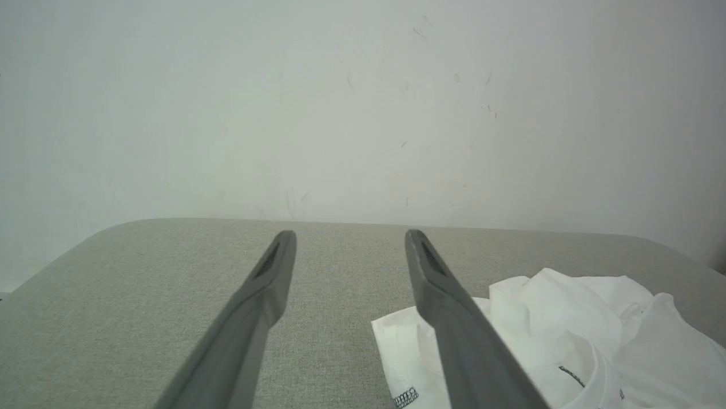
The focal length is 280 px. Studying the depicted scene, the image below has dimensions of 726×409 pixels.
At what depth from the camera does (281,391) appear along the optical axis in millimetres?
210

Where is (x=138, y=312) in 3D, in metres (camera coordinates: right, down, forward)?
(-0.219, 0.106, 0.267)

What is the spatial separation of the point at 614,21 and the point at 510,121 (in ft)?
0.867

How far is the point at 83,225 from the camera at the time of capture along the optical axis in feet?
1.985

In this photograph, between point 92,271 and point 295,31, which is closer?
point 92,271

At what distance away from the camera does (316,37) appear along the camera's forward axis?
48.5 centimetres

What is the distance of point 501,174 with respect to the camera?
0.630 m

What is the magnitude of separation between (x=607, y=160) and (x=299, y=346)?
0.767m

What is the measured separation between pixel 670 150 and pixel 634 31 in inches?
12.27

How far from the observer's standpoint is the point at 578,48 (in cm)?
52.4

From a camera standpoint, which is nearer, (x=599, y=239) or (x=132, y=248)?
(x=132, y=248)

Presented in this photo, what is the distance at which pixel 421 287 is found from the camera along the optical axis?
0.083 m

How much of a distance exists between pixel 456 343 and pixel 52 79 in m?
0.763

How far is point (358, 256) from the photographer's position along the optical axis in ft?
1.253

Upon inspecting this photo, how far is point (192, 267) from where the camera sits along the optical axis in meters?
0.336

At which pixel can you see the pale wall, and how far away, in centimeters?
(362,113), 54.8 centimeters

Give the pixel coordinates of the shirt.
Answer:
[567, 320]

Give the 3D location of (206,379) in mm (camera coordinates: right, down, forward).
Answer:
(-30, 34, 53)

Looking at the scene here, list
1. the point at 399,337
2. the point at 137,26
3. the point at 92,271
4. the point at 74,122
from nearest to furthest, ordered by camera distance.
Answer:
1. the point at 399,337
2. the point at 92,271
3. the point at 137,26
4. the point at 74,122
